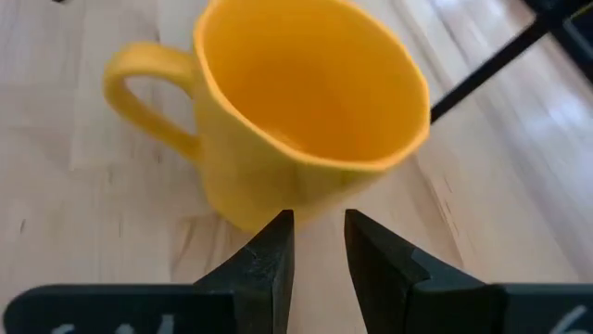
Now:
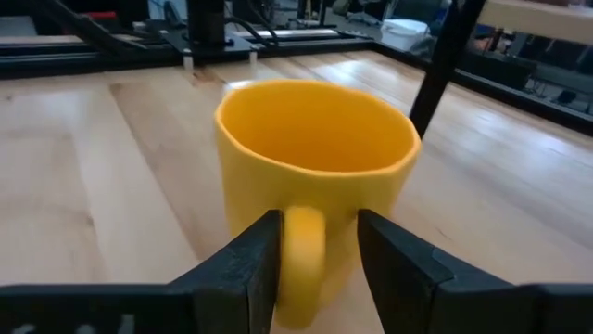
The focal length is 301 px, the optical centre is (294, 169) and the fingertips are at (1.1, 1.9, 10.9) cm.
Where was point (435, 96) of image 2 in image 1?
[520, 47]
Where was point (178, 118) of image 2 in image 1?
out of view
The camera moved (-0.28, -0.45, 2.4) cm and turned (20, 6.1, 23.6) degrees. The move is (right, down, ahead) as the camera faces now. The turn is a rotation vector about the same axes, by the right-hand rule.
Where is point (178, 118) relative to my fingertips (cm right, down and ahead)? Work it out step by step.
In image 1: out of view, so can't triangulate
Depth: about 31.7 cm
Right of the camera = (x - centre x) * depth / focal length = (178 - 294) * 31.7 / 301 = -12.2 cm
Down from the camera = (y - centre y) * depth / focal length = (118 - 169) * 31.7 / 301 = -5.4 cm
From the fingertips = (right, down, depth) - fingertips = (-12.2, -5.4, 31.7) - (1.1, 1.9, 10.9) = (-13.3, -7.3, 20.8) cm
Is that point where the fingertips would close? no
